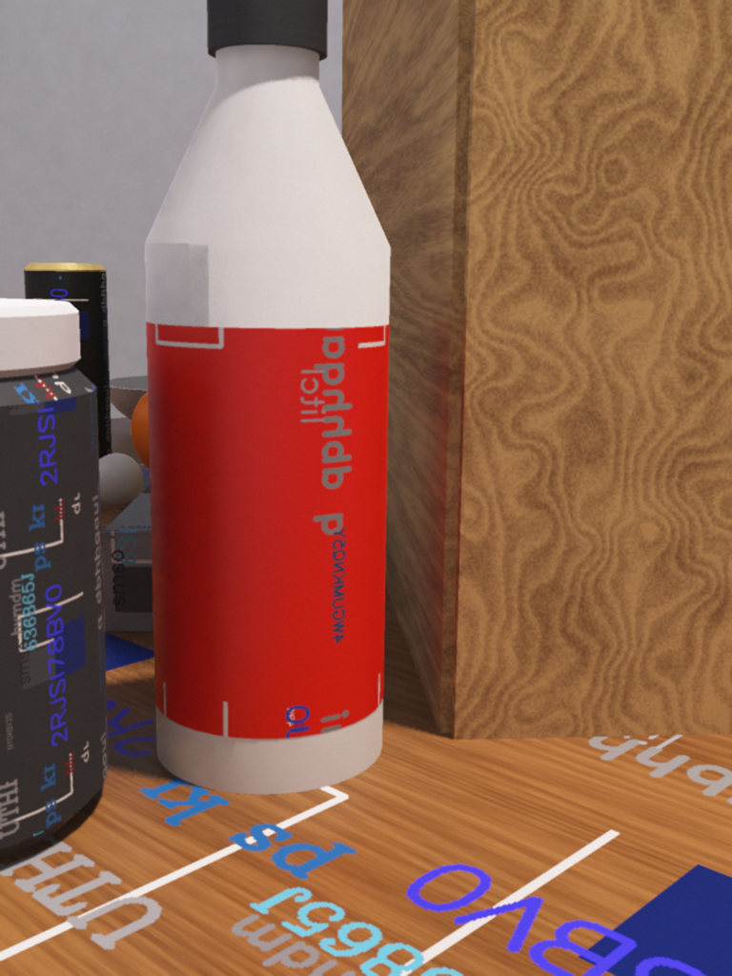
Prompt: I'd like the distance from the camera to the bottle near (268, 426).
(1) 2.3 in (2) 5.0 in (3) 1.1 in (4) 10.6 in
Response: 4

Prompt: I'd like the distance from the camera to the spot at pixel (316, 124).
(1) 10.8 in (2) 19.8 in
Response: 1

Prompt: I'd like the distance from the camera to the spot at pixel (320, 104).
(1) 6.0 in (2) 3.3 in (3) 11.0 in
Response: 3

